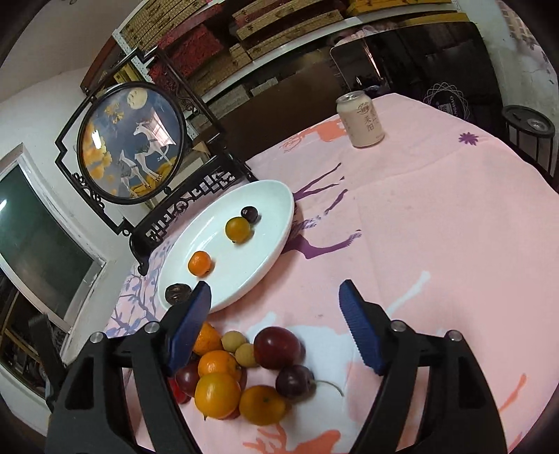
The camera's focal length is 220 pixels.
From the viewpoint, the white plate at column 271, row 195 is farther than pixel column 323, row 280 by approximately 13.4 cm.
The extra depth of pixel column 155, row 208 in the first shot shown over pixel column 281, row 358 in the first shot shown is 35.2 cm.
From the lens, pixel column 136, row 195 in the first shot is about 45.5 cm away.
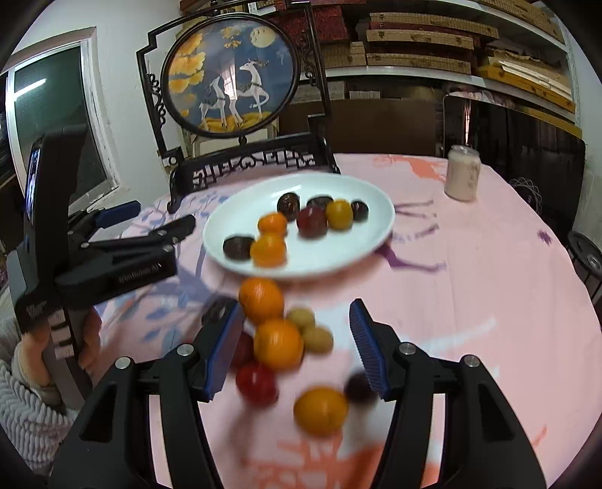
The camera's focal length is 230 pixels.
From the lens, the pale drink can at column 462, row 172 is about 30.3 cm away.
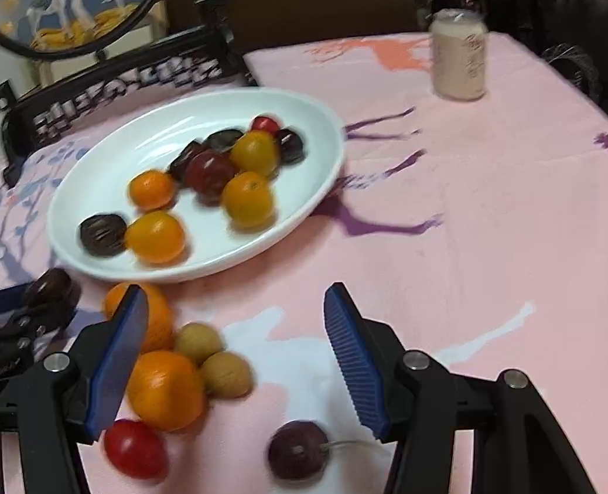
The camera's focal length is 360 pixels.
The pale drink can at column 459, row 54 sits 30.8 cm from the camera.
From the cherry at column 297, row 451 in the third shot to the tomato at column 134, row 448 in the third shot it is 7.1 cm.
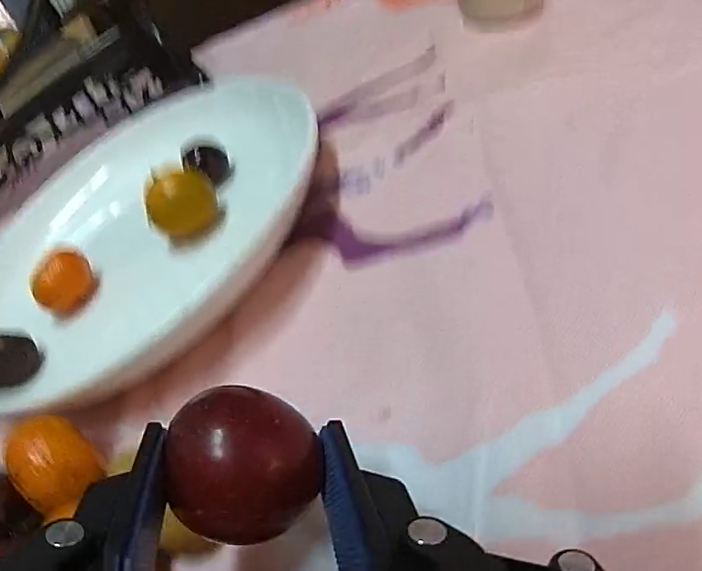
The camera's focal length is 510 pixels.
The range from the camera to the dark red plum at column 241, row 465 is 10.1 cm.
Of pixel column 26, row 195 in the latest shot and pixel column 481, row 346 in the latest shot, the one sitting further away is pixel column 26, row 195 in the latest shot.
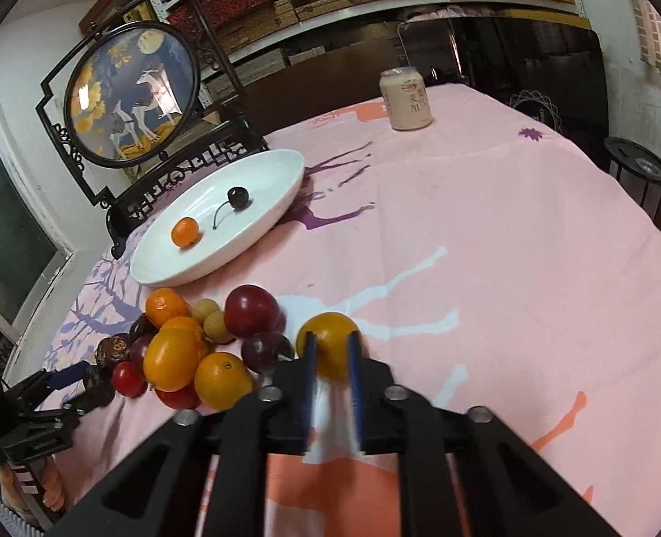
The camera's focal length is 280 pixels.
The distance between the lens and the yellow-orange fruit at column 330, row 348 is 12.7 cm.
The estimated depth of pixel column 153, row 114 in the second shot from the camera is 39.6 cm.
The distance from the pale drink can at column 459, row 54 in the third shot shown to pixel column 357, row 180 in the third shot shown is 19.0 cm.
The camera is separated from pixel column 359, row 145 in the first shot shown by 33.4 cm.
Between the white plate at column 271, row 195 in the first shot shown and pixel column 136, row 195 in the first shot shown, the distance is 36.6 cm.
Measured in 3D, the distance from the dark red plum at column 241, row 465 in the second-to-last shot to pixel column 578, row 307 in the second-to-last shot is 11.6 cm.
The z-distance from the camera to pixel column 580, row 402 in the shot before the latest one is 13.5 cm.
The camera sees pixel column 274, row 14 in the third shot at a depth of 96.9 cm.
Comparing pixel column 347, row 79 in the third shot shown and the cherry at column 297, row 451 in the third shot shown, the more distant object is pixel column 347, row 79 in the third shot shown.
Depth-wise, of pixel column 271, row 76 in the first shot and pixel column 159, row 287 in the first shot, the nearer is pixel column 159, row 287 in the first shot.
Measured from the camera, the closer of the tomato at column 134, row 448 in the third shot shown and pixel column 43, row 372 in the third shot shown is pixel column 43, row 372 in the third shot shown.
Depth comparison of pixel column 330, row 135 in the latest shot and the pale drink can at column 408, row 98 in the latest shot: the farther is pixel column 330, row 135 in the latest shot.
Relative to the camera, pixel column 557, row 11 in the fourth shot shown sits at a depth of 29.5 cm.
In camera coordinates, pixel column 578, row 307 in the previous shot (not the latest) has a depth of 15.5 cm.
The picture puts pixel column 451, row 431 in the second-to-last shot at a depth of 14.6 cm.
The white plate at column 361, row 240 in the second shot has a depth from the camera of 27.3 cm.
